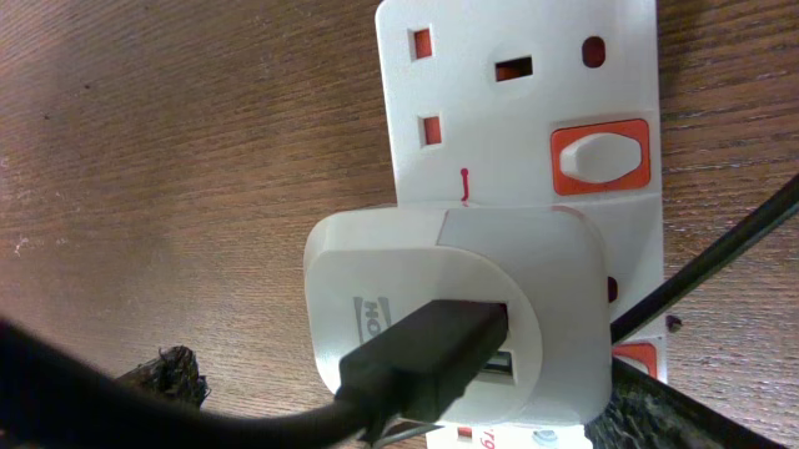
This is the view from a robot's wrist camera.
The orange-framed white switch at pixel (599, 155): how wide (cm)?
2.1 cm
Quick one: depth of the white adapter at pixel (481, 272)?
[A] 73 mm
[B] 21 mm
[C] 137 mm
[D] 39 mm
A
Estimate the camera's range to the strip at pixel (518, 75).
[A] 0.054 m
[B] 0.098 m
B
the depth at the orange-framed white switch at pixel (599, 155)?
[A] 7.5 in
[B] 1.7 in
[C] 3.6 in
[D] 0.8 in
C
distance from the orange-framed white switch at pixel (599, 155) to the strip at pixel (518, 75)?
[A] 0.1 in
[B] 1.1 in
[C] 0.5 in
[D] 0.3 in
B
